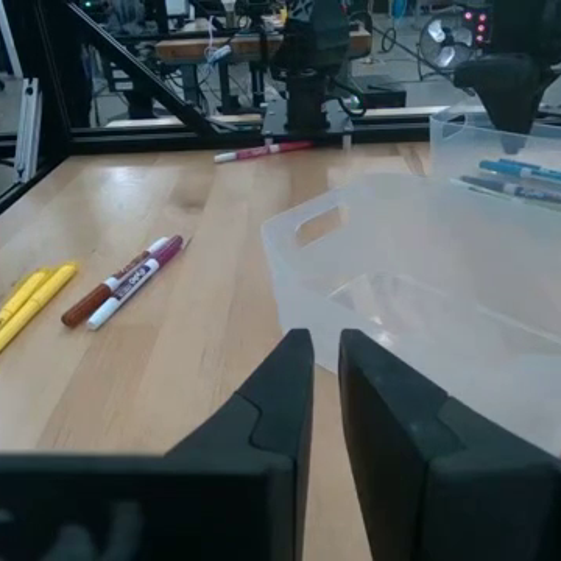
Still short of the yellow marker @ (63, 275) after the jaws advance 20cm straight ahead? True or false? True
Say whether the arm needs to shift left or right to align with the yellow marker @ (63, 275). Left
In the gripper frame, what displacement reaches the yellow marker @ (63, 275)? 19.0cm left, 8.9cm down and 30.0cm forward
